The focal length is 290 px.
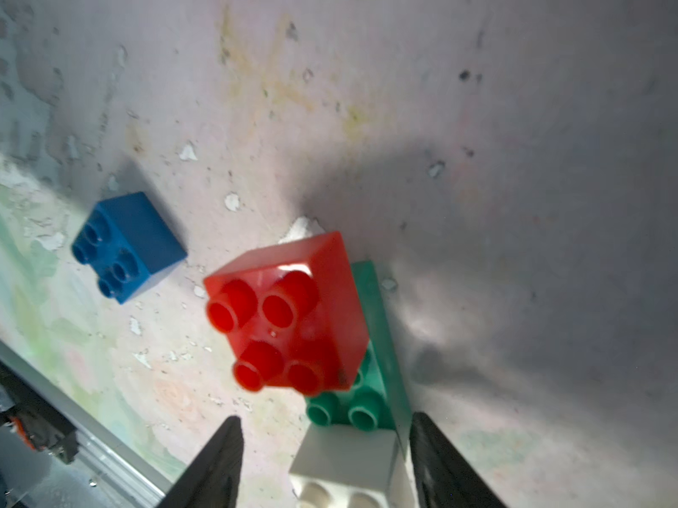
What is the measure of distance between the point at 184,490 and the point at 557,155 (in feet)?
0.37

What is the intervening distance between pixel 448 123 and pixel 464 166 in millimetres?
11

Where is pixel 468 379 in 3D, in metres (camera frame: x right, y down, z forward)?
(0.044, 0.040, 0.101)

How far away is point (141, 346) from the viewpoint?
16.3cm

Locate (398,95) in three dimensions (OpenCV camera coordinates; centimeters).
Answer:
(1.6, -3.9, 7.9)

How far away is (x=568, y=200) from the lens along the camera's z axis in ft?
0.25

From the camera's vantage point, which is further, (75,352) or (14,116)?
(75,352)

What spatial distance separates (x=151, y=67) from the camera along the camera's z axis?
98 mm

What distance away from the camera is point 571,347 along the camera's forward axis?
0.286 ft

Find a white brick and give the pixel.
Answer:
(344, 457)

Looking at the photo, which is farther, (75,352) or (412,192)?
(75,352)

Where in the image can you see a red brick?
[291,316]

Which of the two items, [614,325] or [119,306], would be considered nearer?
[614,325]

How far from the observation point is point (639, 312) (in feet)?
0.26

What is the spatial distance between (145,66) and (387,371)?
5.19 inches

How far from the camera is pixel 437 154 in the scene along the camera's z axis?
8.1cm

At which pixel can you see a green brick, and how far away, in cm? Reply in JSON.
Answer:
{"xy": [375, 308], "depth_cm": 9.6}

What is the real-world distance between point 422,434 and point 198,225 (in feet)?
0.35

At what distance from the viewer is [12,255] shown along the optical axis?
0.583 feet

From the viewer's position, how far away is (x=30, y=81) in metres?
0.12
